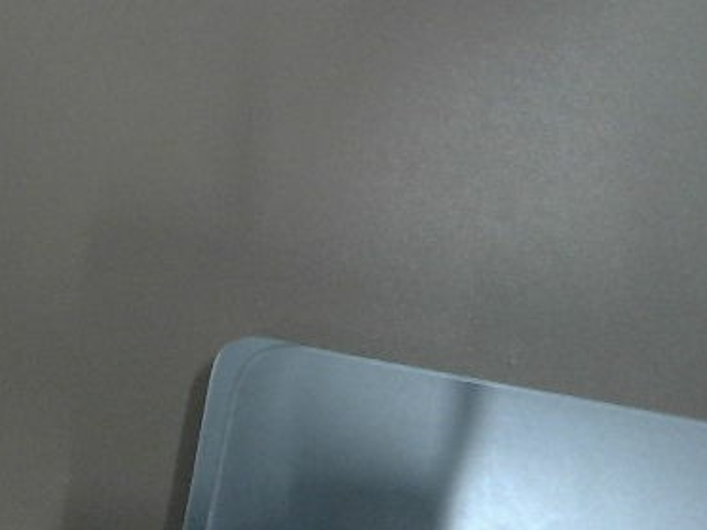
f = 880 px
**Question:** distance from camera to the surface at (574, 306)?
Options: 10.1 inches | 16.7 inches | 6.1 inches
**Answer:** 10.1 inches

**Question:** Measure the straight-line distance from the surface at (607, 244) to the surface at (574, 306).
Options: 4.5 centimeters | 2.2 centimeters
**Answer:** 2.2 centimeters

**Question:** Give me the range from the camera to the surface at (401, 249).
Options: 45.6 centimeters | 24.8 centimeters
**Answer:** 24.8 centimeters

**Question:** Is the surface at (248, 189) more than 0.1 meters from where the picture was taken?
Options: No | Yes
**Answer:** Yes

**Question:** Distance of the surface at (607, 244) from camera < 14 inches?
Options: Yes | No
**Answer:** Yes

